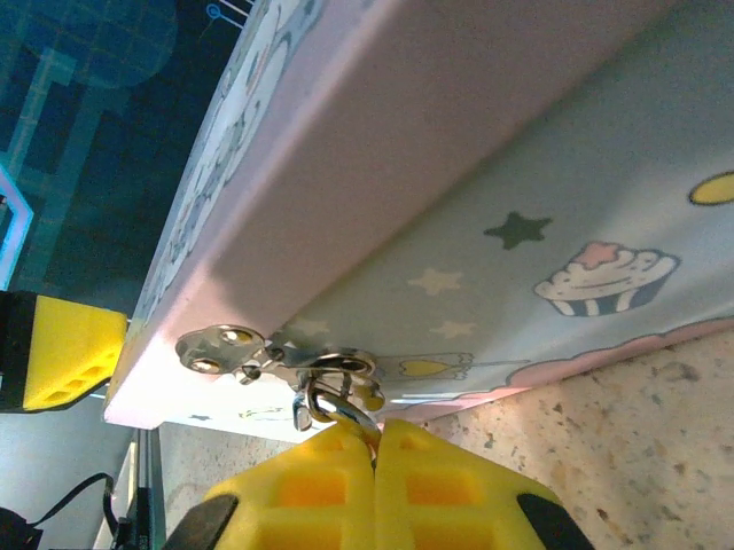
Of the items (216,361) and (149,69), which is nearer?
(216,361)

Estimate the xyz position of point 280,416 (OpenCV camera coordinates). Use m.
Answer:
(-0.023, 0.036, 0.119)

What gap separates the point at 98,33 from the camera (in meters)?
0.55

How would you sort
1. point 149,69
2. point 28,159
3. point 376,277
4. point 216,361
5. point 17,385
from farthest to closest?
point 149,69 > point 28,159 > point 17,385 > point 216,361 > point 376,277

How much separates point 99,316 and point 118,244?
1.417 ft

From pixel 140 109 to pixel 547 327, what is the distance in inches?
25.46

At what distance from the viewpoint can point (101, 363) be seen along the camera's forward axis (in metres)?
0.21

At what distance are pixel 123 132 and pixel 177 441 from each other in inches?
16.08

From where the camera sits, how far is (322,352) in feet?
0.26

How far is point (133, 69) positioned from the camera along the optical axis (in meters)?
0.57

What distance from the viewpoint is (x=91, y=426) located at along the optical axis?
60.7 centimetres

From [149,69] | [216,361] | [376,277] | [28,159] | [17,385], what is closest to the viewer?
[376,277]

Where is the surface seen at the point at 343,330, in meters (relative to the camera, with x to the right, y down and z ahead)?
(-0.004, 0.008, 0.073)

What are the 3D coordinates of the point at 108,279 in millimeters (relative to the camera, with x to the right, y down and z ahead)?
(-346, -1, 593)

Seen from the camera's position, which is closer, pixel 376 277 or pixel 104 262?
pixel 376 277

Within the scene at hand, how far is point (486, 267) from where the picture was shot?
0.06 meters

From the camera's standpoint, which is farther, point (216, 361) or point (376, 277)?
point (216, 361)

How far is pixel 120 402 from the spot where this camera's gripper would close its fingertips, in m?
0.07

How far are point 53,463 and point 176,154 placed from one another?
0.45 meters

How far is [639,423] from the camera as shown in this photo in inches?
3.12

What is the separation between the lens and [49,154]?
0.55 metres

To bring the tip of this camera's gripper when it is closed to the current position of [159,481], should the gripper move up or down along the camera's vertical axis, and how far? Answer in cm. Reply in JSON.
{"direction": "down", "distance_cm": 14.7}

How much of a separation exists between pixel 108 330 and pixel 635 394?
0.714ft

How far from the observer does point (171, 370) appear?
0.303 feet

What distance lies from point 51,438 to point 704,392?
28.56 inches

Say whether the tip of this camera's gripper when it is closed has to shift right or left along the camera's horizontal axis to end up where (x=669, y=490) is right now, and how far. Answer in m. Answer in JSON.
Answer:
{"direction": "right", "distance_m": 0.047}

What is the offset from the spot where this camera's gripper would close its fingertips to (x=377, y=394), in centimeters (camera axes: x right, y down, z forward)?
(0.1, -1.1, 0.0)
